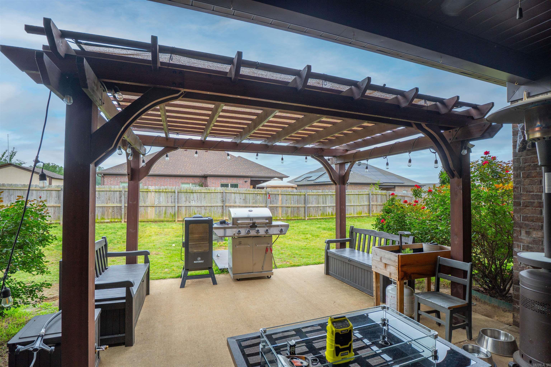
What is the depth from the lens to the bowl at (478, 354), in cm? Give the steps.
Edges: (462, 345), (496, 366)
Real size across the line of sight ≈ 34.7 cm
Size in pixels = √((496 - 462)² + (366 - 345)²) = 40 px
Focal length ≈ 240 px
Distance from the camera = focal length × real size / size in pixels = 240 × 34.7 / 40 = 208.2 cm
